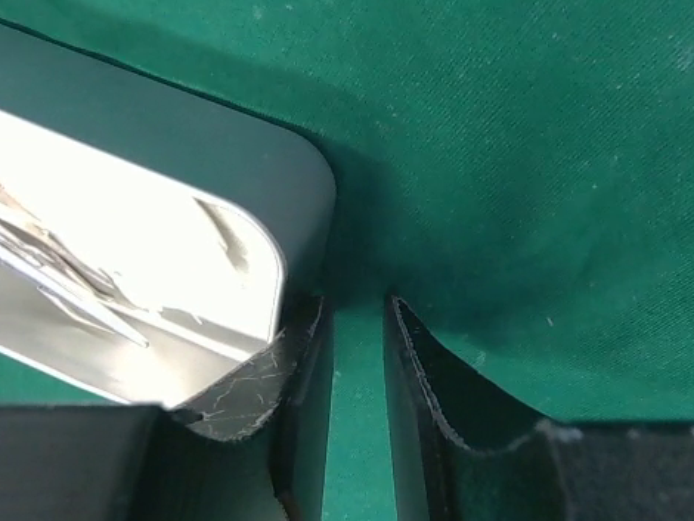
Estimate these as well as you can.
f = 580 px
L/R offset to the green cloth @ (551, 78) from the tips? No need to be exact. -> right: 3 cm
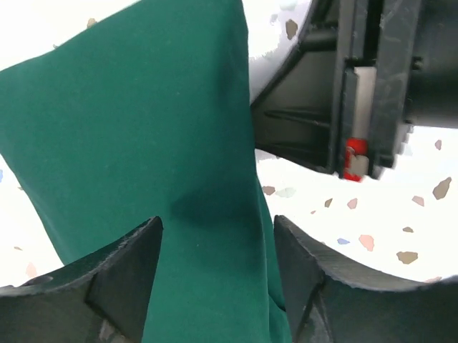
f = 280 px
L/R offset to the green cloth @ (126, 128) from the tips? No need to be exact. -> left: 6 cm
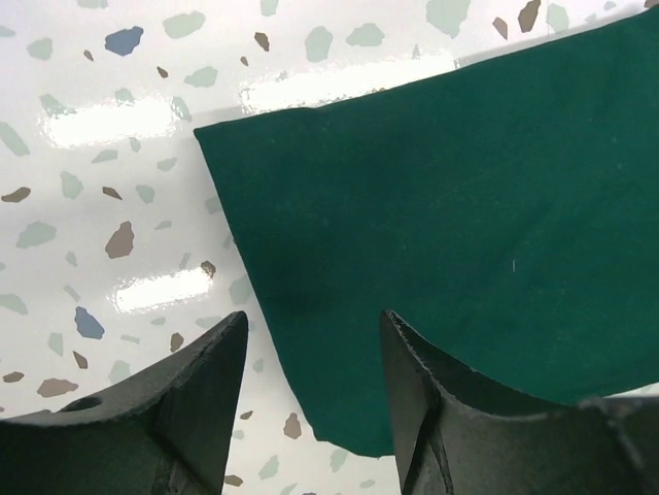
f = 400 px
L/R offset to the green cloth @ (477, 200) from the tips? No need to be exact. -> right: 8 cm
